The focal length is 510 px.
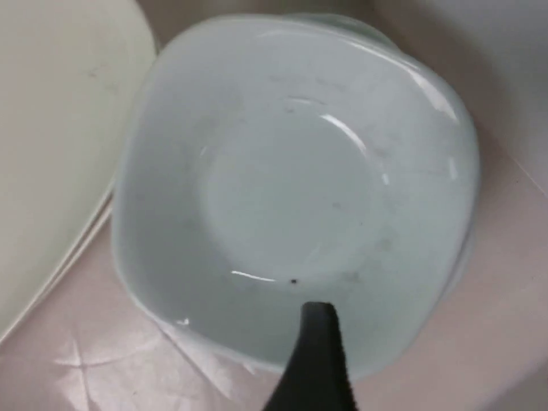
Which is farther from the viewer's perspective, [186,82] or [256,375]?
[256,375]

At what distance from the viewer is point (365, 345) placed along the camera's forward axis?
199mm

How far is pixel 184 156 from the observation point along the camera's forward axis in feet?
0.681

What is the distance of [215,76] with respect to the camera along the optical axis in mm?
191

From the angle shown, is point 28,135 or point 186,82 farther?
point 28,135

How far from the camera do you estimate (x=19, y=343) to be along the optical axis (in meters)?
0.277

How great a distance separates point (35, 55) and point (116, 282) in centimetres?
11.5

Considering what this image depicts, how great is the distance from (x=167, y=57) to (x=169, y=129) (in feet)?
0.093

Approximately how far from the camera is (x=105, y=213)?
0.237 meters

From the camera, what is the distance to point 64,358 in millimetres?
277

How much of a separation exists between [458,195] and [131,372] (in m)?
0.192

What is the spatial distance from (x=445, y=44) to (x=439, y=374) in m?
0.158

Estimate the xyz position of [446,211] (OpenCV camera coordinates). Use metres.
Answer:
(0.059, 0.002, 0.180)

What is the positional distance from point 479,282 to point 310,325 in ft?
0.564

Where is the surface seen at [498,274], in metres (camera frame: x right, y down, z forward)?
(0.106, 0.033, 0.247)

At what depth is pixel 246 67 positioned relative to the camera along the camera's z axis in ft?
0.618

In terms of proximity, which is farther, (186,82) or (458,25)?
(458,25)

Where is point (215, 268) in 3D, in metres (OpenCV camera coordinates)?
(-0.025, 0.026, 0.216)

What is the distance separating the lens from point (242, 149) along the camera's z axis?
0.211 meters

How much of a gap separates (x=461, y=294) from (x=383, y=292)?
72 millimetres

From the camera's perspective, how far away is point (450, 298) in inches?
9.93
